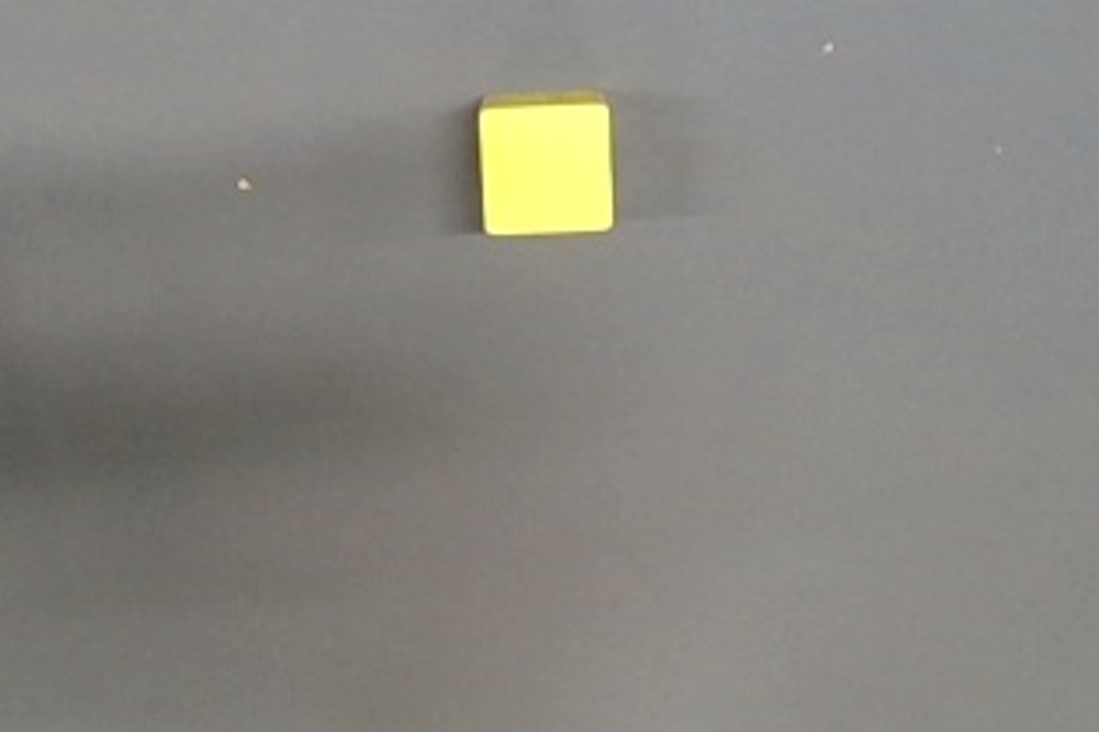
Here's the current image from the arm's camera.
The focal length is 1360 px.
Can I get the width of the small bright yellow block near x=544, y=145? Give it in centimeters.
4.9 centimeters
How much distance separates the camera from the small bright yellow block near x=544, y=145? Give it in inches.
20.3 inches
